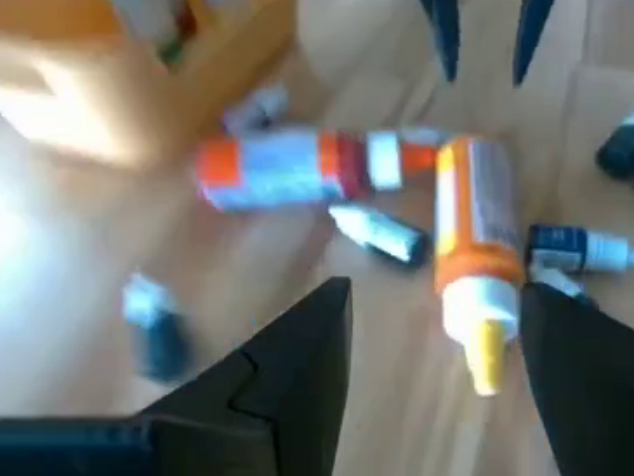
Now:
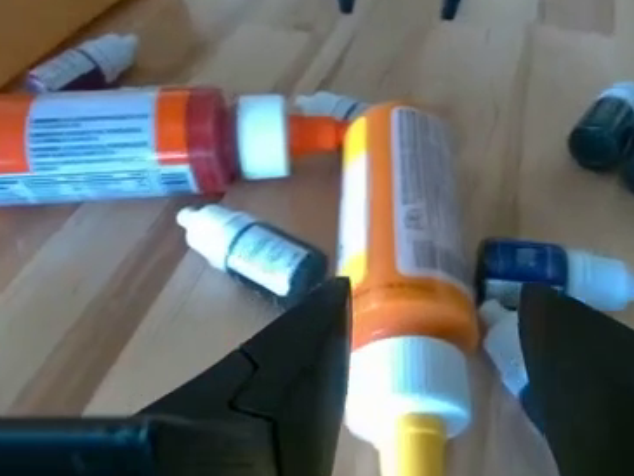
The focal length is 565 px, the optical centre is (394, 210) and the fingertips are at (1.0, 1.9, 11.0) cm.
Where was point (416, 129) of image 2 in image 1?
[485, 154]
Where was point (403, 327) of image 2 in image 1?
[479, 272]
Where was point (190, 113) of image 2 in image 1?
[339, 149]
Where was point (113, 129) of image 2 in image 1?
[294, 160]
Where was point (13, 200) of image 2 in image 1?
[234, 206]
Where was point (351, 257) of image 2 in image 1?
[444, 235]
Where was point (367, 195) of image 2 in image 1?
[454, 197]
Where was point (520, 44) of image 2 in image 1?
[566, 81]
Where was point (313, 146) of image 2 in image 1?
[417, 166]
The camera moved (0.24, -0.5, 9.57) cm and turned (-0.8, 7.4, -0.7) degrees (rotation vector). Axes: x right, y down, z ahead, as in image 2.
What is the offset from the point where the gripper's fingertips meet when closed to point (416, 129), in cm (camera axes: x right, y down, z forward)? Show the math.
Match in image 1: (485, 154)
Lens distortion: small
With the camera's turn undone = (485, 154) rotated by (0.8, -7.4, 0.7) degrees = (412, 147)
Disparity in y = 147 - 129 = 18 px
Pixels from centre = 147 - 210 = -63 px
Depth = (focal length · move down - pixels from centre · move ahead) / disparity = (565 · (-0.5) - (-63) · 9.57) / 18 = (-282.5 - (-602.91)) / 18 = 320.41 / 18 = 17.8 cm
Right of the camera = (x - centre x) · depth / focal length = (416 - 394) · 17.8 / 565 = 0.7 cm
Down from the camera = (y - centre y) · depth / focal length = (129 - 210) · 17.8 / 565 = -2.6 cm
Offset = (right, down, depth) - fingertips = (0.7, -2.6, 17.8) - (1.0, 1.9, 11.0) = (-0.3, -4.5, 6.8) cm
Between the fingers? no
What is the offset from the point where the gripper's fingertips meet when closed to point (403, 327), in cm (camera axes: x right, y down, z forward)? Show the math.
Match in image 1: (479, 272)
Lens distortion: small
With the camera's turn undone = (479, 272) rotated by (0.8, -7.4, 0.7) degrees = (405, 264)
Disparity in y = 264 - 327 = -63 px
Pixels from centre = 264 - 210 = 54 px
Depth = (focal length · move down - pixels from centre · move ahead) / disparity = (565 · (-0.5) - 54 · 9.57) / (-63) = (-282.5 - 516.78) / (-63) = -799.28 / (-63) = 12.7 cm
Right of the camera = (x - centre x) · depth / focal length = (403 - 394) · 12.7 / 565 = 0.2 cm
Down from the camera = (y - centre y) · depth / focal length = (327 - 210) · 12.7 / 565 = 2.6 cm
Offset = (right, down, depth) - fingertips = (0.2, 2.6, 12.7) - (1.0, 1.9, 11.0) = (-0.8, 0.7, 1.7) cm
Between the fingers? maybe
